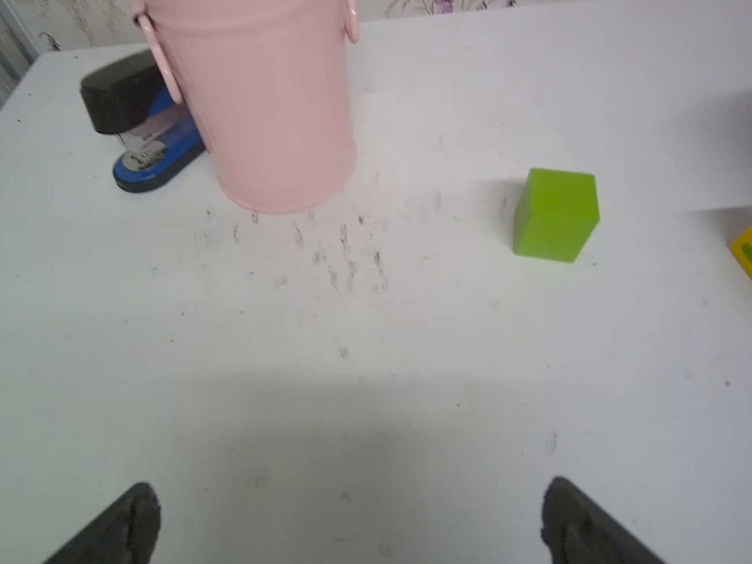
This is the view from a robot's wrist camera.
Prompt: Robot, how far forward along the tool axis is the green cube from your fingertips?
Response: 0.109 metres

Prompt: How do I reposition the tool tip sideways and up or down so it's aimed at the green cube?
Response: right: 0.093 metres, up: 0.032 metres

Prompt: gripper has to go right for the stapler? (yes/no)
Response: no

